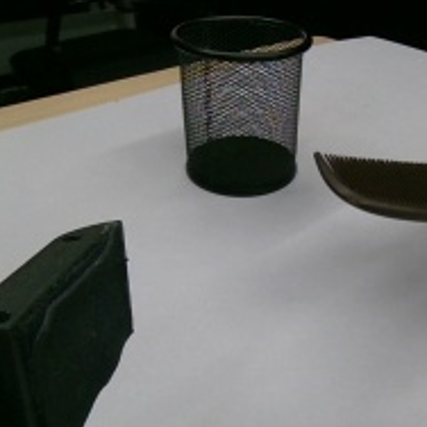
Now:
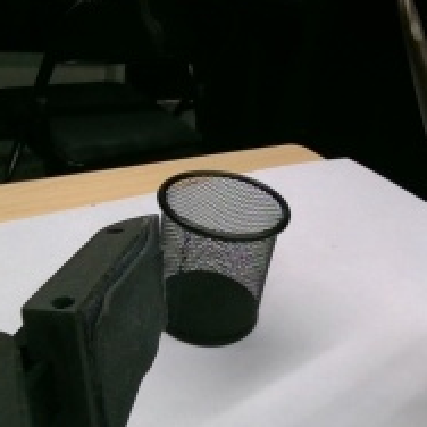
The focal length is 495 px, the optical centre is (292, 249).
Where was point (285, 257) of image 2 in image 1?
[316, 118]
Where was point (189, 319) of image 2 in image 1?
[224, 168]
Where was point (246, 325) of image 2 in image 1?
[285, 176]
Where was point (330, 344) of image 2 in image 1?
hidden
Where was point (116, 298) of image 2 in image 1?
on the gripper
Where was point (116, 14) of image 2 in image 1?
out of view
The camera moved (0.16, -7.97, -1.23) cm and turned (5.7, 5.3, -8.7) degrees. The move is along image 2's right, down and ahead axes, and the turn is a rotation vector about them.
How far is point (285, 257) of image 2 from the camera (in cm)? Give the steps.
Match in image 1: (316, 118)
Lens distortion: small
Corrected for the turn = (316, 118) rotated by (-5.7, -5.3, 8.7) degrees = (286, 171)
Parallax in y = 171 - 257 = -86 px
Pixels from centre = 171 - 249 = -78 px
Depth = (focal length * move down - pixels from centre * move ahead) / parallax = (495 * (-7.97) - (-78) * (-1.23)) / (-86) = (-3945.15 - 95.94) / (-86) = -4041.09 / (-86) = 47.0 cm
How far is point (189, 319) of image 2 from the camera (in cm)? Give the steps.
Match in image 1: (224, 168)
Lens distortion: small
Corrected for the turn = (224, 168) rotated by (-5.7, -5.3, 8.7) degrees = (187, 204)
Parallax in y = 204 - 319 = -115 px
Pixels from centre = 204 - 249 = -45 px
Depth = (focal length * move down - pixels from centre * move ahead) / parallax = (495 * (-7.97) - (-45) * (-1.23)) / (-115) = (-3945.15 - 55.35) / (-115) = -4000.5 / (-115) = 34.8 cm
